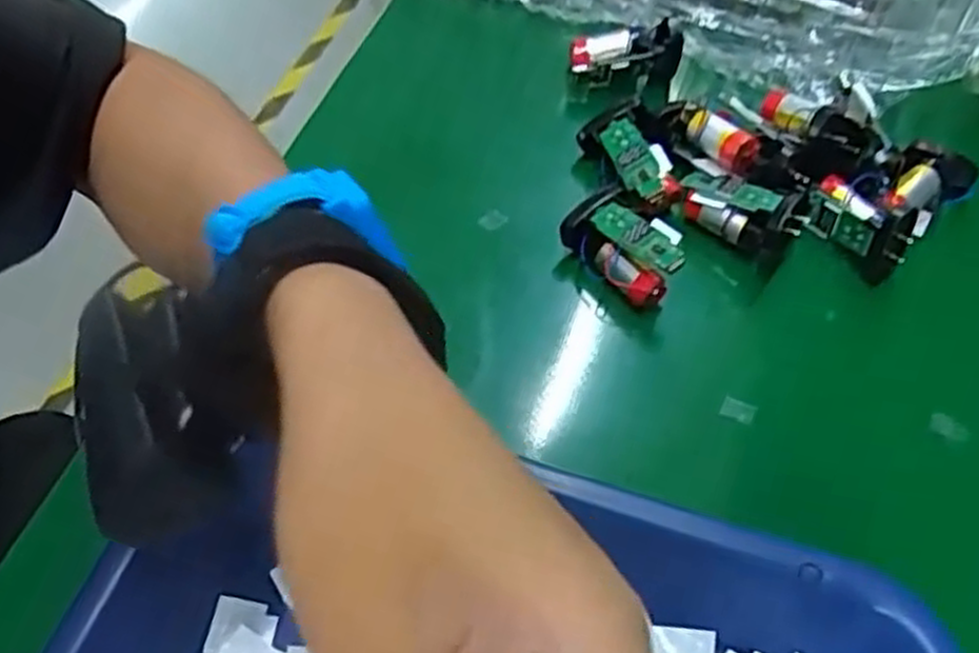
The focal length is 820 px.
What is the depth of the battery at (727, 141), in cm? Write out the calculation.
Endpoints: (689, 117), (755, 162)
Physical span ~ 3.4 cm
Span in the image = sqrt((755 - 689)**2 + (162 - 117)**2) = 80 px
Distance = focal length * physical span / span in the image = 820 * 3.4 / 80 = 34.9 cm
